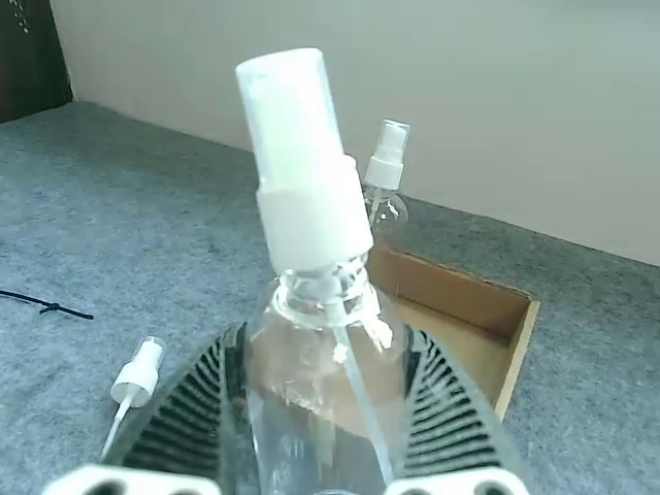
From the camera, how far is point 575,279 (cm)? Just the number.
40.5
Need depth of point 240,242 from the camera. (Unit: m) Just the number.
0.424
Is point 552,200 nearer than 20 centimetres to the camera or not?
no
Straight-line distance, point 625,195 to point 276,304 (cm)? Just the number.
40.9
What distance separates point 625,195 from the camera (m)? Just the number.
0.412
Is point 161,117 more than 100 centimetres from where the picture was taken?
no
